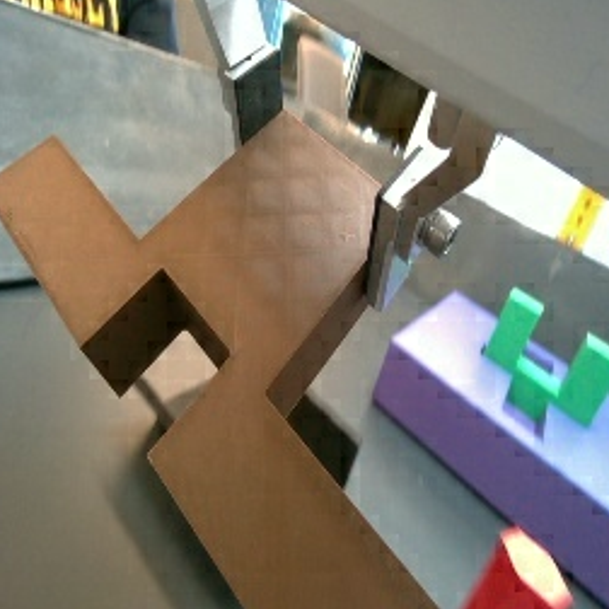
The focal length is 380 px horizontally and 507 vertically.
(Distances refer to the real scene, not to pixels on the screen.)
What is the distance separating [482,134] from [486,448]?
0.270 metres

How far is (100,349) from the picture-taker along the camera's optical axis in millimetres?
117

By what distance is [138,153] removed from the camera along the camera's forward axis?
410 millimetres

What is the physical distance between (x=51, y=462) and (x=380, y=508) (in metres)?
0.214

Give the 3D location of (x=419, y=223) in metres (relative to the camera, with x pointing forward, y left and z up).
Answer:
(0.113, -0.034, 0.018)

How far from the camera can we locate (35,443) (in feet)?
0.703

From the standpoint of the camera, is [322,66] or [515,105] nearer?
[515,105]

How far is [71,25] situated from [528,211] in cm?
82.3

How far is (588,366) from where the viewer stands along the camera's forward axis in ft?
1.138

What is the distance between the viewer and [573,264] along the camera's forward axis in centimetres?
52.9

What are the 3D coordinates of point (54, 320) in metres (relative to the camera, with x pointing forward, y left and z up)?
(0.292, 0.199, -0.009)

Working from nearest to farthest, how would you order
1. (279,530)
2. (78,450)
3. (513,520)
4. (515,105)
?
(515,105), (279,530), (78,450), (513,520)

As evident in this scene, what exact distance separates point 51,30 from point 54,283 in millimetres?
354

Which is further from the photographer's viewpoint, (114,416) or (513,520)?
(513,520)

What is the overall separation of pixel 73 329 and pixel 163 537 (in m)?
0.127

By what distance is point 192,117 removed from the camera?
1.583ft

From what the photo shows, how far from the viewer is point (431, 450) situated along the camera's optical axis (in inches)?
13.55

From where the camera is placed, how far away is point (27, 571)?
170 millimetres

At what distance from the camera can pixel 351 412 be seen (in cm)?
34.5

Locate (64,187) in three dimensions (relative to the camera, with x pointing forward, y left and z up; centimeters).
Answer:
(13.5, 8.8, 3.2)

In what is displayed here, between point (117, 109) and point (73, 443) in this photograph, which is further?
point (117, 109)

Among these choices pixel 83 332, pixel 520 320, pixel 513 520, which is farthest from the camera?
pixel 520 320

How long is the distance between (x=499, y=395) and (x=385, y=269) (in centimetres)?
27.2
